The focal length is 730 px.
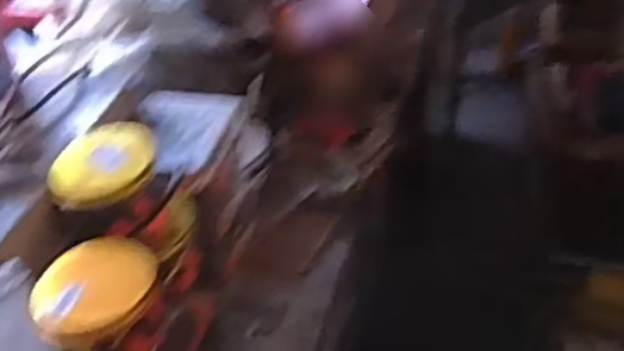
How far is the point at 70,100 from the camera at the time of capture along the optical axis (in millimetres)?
692

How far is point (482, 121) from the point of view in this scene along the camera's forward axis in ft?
7.979

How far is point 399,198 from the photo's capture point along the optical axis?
1532 millimetres

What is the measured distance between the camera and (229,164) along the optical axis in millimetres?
718

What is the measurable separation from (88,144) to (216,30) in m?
0.339

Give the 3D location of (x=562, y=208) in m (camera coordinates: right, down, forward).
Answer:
(0.568, 0.073, 1.693)

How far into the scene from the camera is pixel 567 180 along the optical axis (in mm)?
1682

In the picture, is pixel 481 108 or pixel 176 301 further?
pixel 481 108

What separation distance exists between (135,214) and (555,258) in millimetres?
1137

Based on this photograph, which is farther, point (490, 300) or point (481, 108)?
point (481, 108)

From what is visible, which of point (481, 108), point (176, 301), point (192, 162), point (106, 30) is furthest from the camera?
point (481, 108)

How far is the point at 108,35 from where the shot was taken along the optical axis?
34.23 inches

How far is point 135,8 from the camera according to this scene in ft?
2.920

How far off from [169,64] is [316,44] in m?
0.191

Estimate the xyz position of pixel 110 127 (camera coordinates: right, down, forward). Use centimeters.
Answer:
(-17.7, -4.2, 63.5)

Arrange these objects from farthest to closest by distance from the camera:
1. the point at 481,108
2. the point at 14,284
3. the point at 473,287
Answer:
the point at 481,108, the point at 473,287, the point at 14,284

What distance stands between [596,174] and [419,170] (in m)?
0.427

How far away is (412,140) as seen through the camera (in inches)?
59.12

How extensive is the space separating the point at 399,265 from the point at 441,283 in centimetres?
9.2

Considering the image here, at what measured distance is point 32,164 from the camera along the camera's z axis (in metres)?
0.611

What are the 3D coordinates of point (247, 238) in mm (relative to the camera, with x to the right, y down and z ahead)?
(-71, 67, 794)

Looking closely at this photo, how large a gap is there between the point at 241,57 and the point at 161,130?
0.259m
